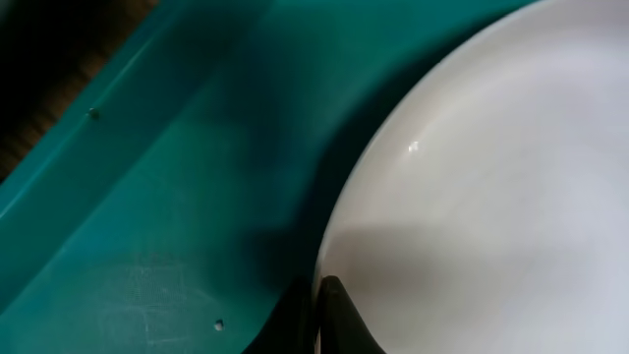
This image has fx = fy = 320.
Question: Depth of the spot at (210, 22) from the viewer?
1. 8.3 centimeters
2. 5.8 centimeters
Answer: 1

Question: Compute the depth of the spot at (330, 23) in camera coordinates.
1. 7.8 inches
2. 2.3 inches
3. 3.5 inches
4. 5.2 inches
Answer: 3

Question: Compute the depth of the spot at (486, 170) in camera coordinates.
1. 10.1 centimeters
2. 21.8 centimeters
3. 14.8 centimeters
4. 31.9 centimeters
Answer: 1

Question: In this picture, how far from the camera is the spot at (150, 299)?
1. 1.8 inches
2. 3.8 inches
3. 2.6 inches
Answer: 2

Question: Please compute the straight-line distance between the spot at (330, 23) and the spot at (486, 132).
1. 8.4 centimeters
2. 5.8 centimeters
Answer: 2

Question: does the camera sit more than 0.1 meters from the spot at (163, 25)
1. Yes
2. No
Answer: 2

